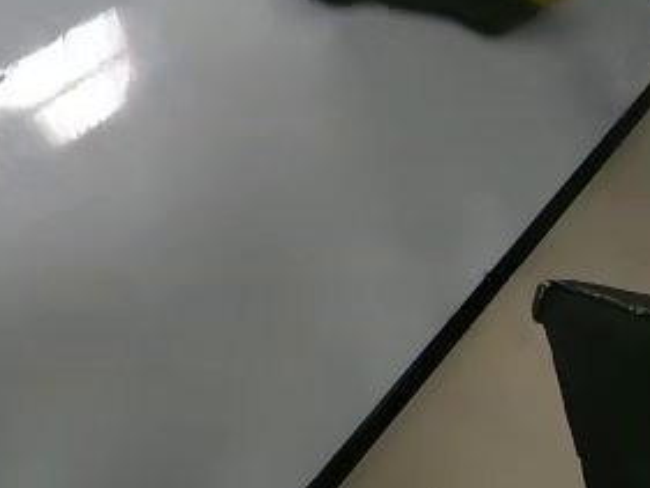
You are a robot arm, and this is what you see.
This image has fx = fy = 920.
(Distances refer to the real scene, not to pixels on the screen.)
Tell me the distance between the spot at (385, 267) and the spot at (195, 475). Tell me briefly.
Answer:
Straight line: 65 mm.
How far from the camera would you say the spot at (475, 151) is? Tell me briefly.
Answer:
Looks like 228 mm.
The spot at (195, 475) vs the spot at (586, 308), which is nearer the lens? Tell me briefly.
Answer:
The spot at (586, 308) is the nearer one.
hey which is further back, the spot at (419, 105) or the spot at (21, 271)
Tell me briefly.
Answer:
Farther: the spot at (419, 105)
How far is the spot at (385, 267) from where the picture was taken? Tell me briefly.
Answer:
Roughly 204 mm.
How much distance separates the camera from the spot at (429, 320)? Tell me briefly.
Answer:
About 207 mm from the camera.
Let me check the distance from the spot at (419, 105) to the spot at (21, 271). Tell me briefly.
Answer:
Close to 107 mm.
